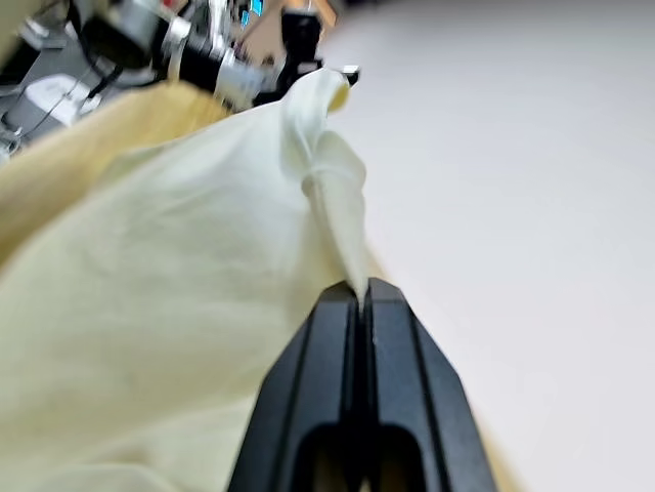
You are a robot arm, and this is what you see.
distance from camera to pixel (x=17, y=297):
201 millimetres
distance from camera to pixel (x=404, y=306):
74 millimetres
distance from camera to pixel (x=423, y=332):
69 millimetres
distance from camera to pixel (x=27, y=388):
178 millimetres
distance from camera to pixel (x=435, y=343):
68 millimetres
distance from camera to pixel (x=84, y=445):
170 millimetres
